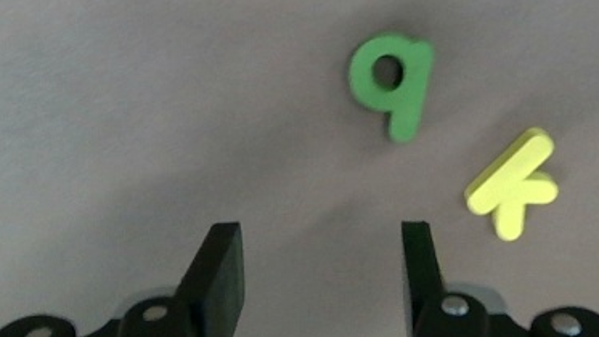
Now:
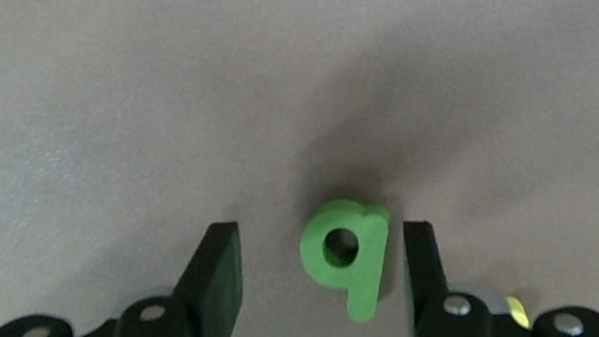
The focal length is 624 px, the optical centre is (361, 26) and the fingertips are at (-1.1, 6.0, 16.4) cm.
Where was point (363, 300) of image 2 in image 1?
[406, 121]
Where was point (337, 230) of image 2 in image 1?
[384, 57]
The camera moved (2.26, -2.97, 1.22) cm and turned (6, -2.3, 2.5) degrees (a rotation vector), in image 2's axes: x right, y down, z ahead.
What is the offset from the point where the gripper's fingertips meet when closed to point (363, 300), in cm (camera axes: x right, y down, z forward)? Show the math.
Match in image 1: (406, 121)
Lens distortion: small
Without the rotation = (406, 121) rotated by (-6, 2.3, -2.5) degrees = (438, 187)
Parallax in y = 187 - 300 = -113 px
Pixels from centre = 187 - 26 = 161 px
Depth = (focal length * move down - pixels from centre * move ahead) / parallax = (624 * (-2.97) - 161 * 1.22) / (-113) = (-1853.28 - 196.42) / (-113) = -2049.7 / (-113) = 18.1 cm
Right of the camera = (x - centre x) * depth / focal length = (363 - 361) * 18.1 / 624 = 0.1 cm
Down from the camera = (y - centre y) * depth / focal length = (300 - 26) * 18.1 / 624 = 7.9 cm
From the fingertips = (right, down, depth) - fingertips = (0.1, 7.9, 18.1) - (-1.1, 6.0, 16.4) = (1.2, 1.9, 1.7) cm
Would the fingertips close on that exact spot? no
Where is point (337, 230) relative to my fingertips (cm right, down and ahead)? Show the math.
Match in image 1: (384, 57)
Lens distortion: small
Without the rotation = (384, 57) rotated by (-6, 2.3, -2.5) degrees = (412, 122)
Parallax in y = 122 - 230 = -108 px
Pixels from centre = 122 - 26 = 96 px
Depth = (focal length * move down - pixels from centre * move ahead) / parallax = (624 * (-2.97) - 96 * 1.22) / (-108) = (-1853.28 - 117.12) / (-108) = -1970.4 / (-108) = 18.2 cm
Right of the camera = (x - centre x) * depth / focal length = (337 - 361) * 18.2 / 624 = -0.7 cm
Down from the camera = (y - centre y) * depth / focal length = (230 - 26) * 18.2 / 624 = 5.9 cm
From the fingertips = (right, down, depth) - fingertips = (-0.7, 5.9, 18.2) - (-1.1, 6.0, 16.4) = (0.4, -0.1, 1.8) cm
Would the fingertips close on that exact spot? no
